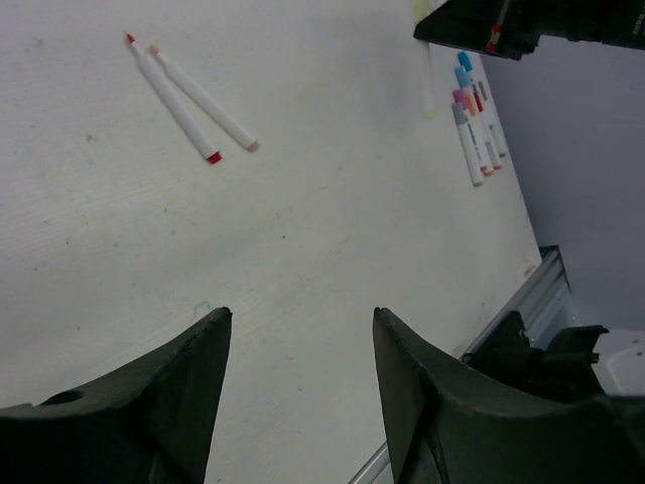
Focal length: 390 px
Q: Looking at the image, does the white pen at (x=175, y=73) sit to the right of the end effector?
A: No
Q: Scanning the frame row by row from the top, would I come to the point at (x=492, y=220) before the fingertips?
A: Yes
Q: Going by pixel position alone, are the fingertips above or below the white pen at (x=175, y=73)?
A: Below
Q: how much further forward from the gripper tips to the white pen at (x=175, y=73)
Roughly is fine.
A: 23 cm
